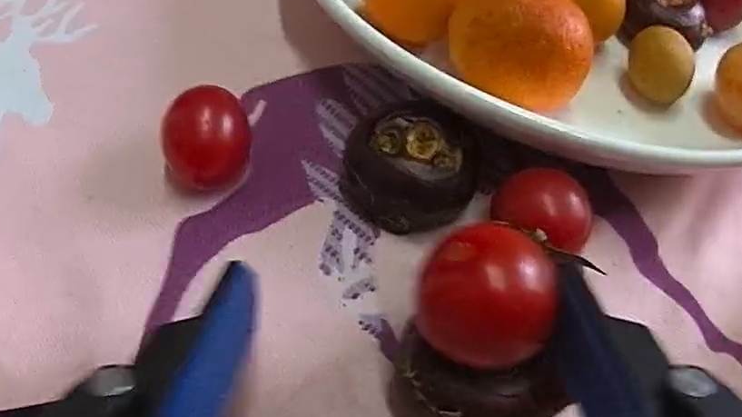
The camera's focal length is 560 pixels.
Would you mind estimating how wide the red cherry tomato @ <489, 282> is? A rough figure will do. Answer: approx. 3 centimeters
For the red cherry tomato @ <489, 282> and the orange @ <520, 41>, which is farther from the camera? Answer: the orange
